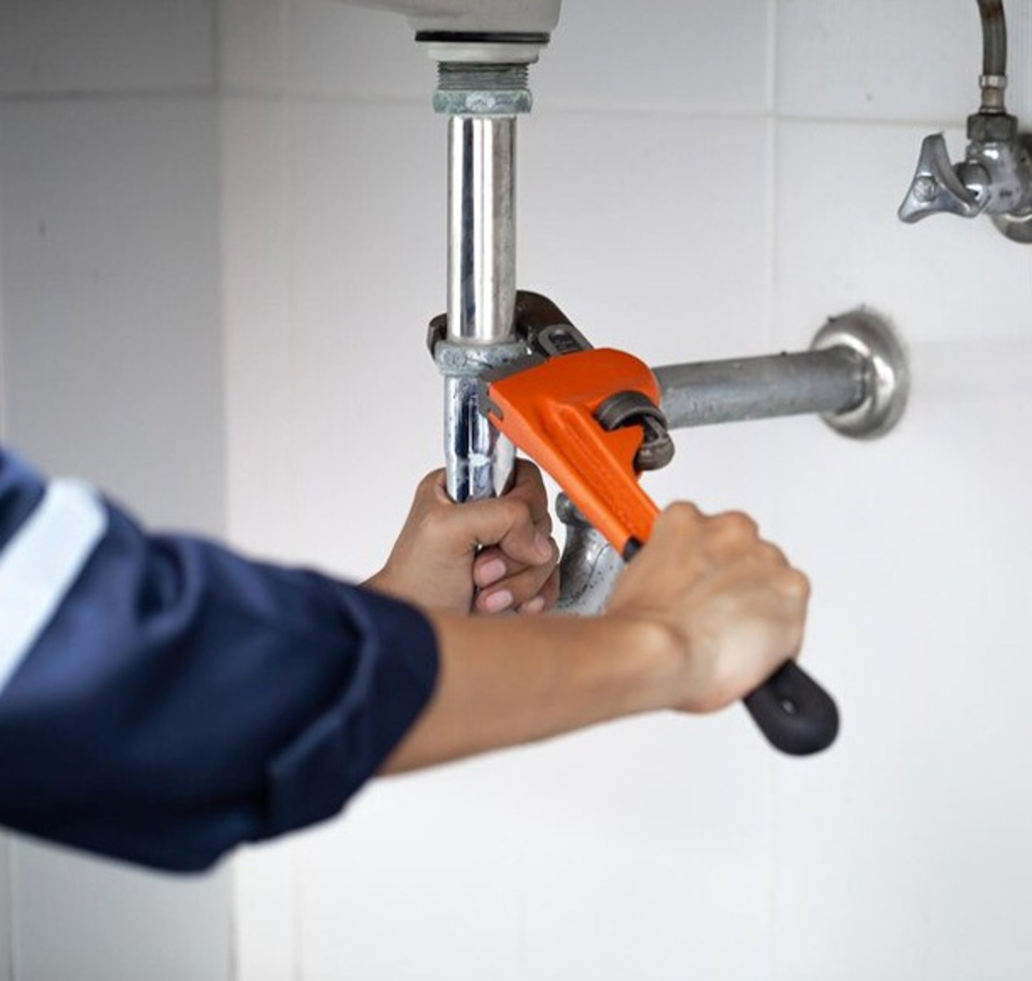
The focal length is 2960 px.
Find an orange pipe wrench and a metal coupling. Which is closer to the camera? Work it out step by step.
Orange pipe wrench: at (608, 492), depth ≈ 126.3 cm
Metal coupling: at (482, 88), depth ≈ 138.9 cm
Depths: 126.3 < 138.9
Closer to the camera: orange pipe wrench
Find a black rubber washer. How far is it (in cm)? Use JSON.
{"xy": [482, 37], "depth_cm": 137.2}
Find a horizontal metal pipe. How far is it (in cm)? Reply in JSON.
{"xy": [761, 388], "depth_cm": 149.3}
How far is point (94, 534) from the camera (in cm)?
99.6
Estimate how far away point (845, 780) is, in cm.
164.9
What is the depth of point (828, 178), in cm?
160.1
